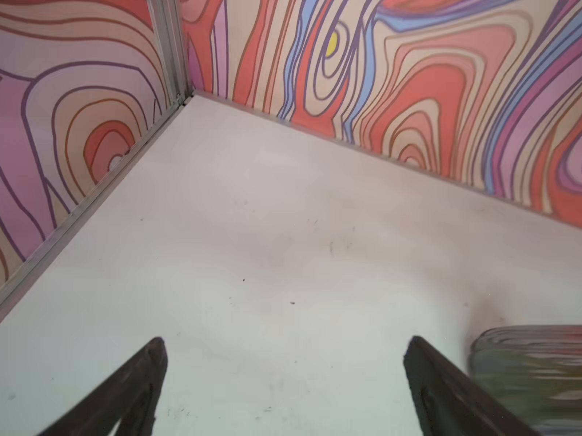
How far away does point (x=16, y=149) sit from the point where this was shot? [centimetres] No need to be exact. 26 centimetres.
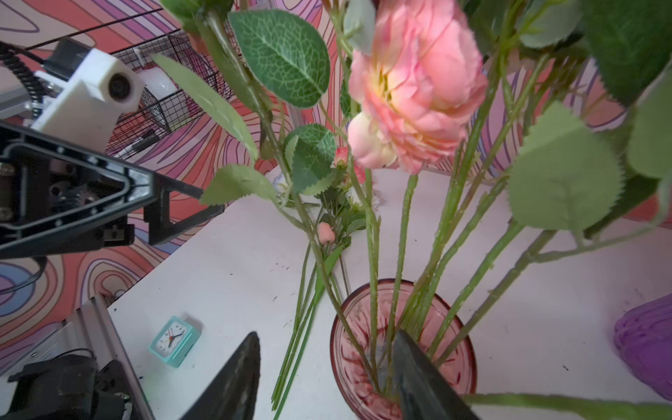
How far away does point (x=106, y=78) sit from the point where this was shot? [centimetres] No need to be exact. 17 centimetres.
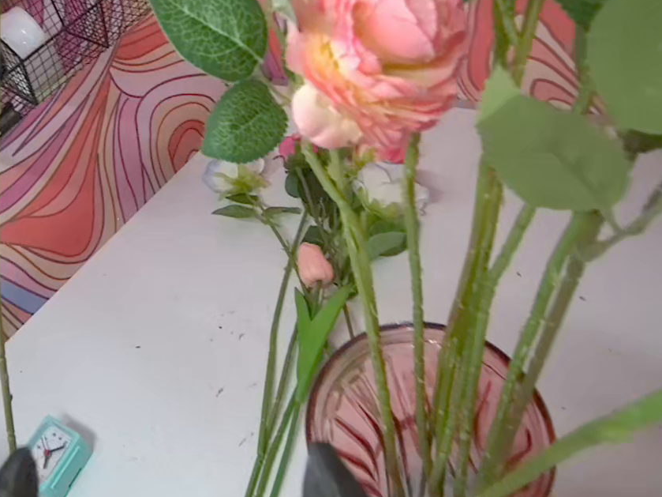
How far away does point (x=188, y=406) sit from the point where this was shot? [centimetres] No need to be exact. 55 centimetres.
